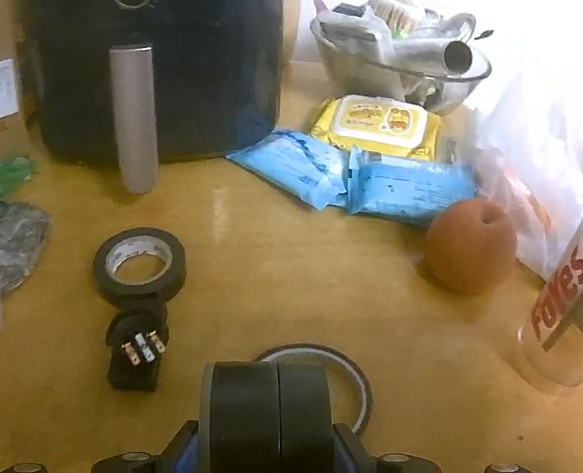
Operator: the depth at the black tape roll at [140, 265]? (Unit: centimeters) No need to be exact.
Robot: 38 cm
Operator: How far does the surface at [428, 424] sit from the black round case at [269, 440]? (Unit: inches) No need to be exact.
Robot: 9 in
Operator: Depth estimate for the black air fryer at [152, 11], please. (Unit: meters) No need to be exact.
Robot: 0.36 m
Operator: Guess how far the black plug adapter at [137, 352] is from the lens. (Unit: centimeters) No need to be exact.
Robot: 29 cm
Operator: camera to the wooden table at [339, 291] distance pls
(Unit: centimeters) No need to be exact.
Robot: 39 cm
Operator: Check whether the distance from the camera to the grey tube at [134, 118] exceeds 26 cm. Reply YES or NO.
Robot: YES
